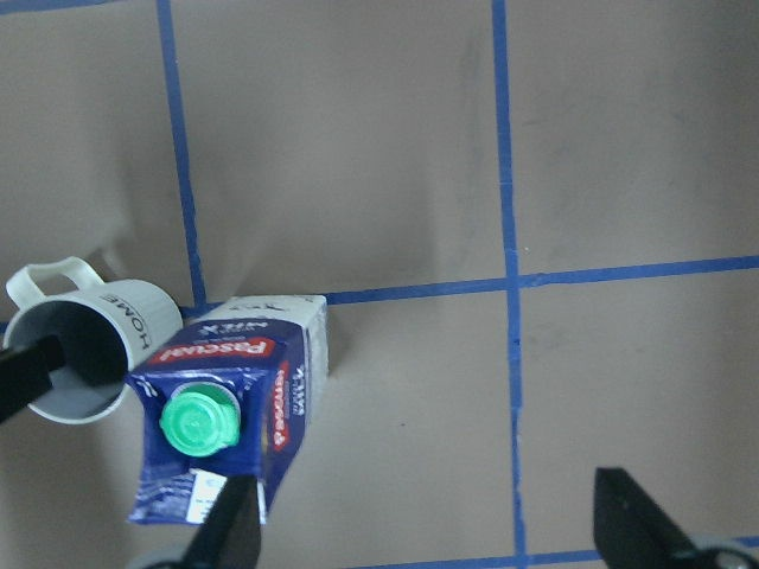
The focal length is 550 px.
lateral correction for the green cap = Left by 9.1cm
